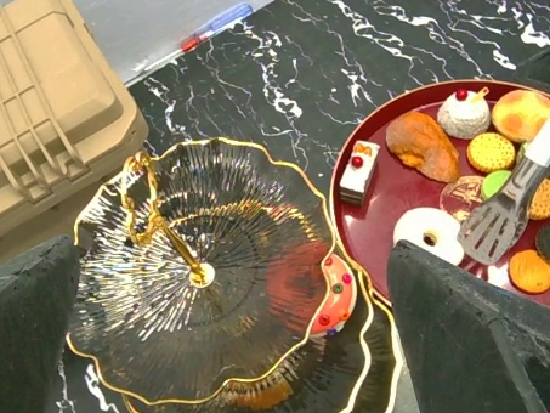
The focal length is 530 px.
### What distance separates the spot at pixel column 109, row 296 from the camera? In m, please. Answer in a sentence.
The distance between the lens and the spot at pixel column 109, row 296 is 0.309 m.

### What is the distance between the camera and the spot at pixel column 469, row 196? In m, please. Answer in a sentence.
The depth of the spot at pixel column 469, row 196 is 0.576 m.

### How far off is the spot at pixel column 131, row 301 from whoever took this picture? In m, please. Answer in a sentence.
The spot at pixel column 131, row 301 appears at a camera distance of 0.308 m.

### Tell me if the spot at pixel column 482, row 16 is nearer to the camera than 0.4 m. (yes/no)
No

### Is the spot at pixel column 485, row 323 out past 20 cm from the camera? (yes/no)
No

